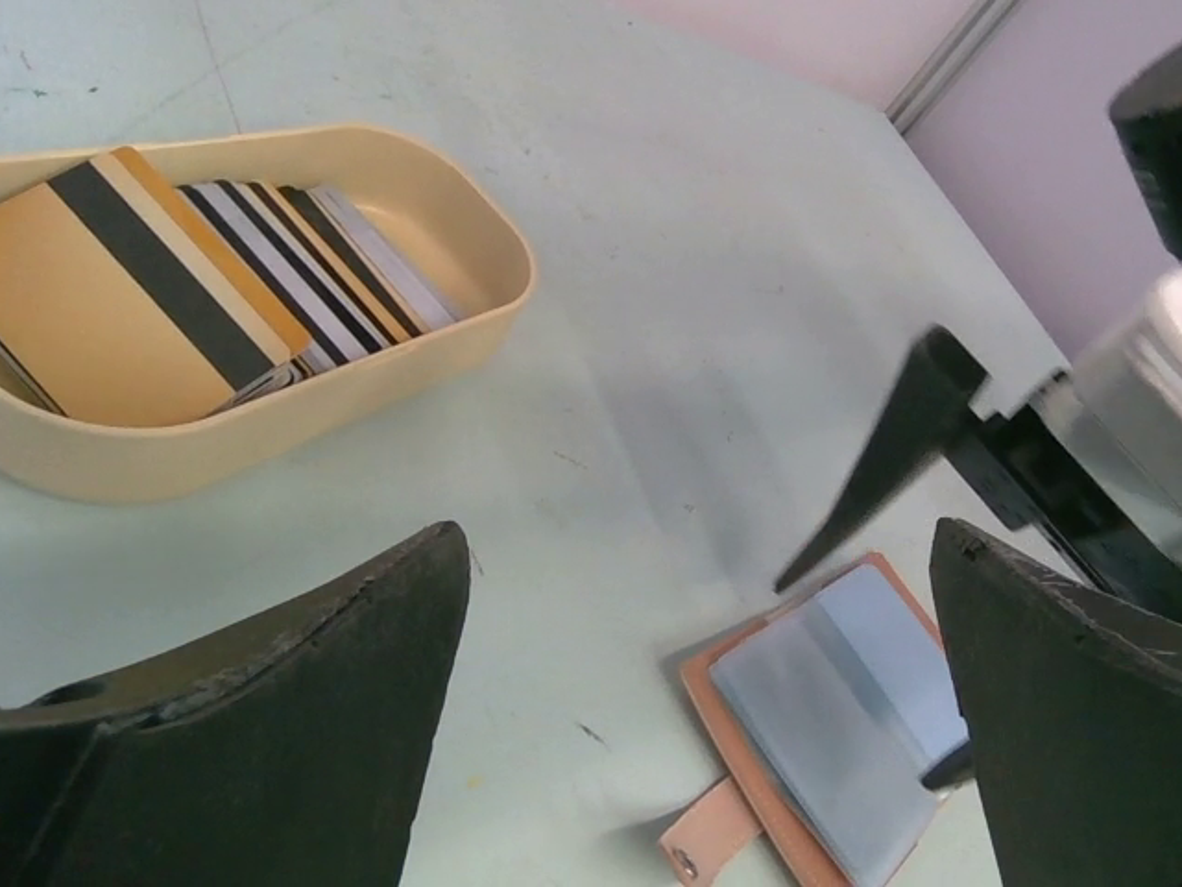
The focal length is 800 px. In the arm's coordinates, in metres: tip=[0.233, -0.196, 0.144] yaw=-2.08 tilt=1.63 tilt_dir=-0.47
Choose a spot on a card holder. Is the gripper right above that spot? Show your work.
Card holder: pixel (745, 808)
Going straight down, the gripper lands at: (452, 779)
Error right in the picture ≈ 0.103 m
Error up in the picture ≈ 0.009 m (measured in the arm's xy plane; from this camera angle, the point appears below the landing spot)
Picture right, in the arm's axes = (cos(yaw), sin(yaw)) = (cos(-2.08), sin(-2.08)) = (-0.487, -0.873)
Picture up, in the arm's axes = (-sin(yaw), cos(yaw)) = (0.873, -0.487)
Move = error right * picture right + error up * picture up = 0.103 * (-0.487, -0.873) + 0.009 * (0.873, -0.487) = (-0.042, -0.094) m
Target = tip + move = (0.233, -0.196) + (-0.042, -0.094) = (0.191, -0.290) m
Distance to move = sqrt((-0.042)^2 + (-0.094)^2) = 0.103 m
Lined up (within 0.02 m)? 0.103 >= 0.02, so no
